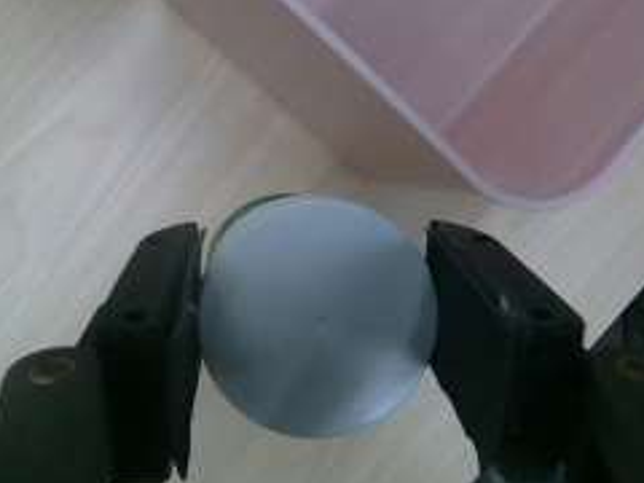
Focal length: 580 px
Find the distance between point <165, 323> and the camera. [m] I'd estimate 0.074 m.
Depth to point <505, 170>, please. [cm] About 19.2 cm from the camera.
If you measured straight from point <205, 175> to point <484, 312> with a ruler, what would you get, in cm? approx 19.1 cm
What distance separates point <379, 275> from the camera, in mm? I'd estimate 96 mm.
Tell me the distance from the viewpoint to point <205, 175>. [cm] Approximately 25.5 cm.
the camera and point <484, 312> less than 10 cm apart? Yes
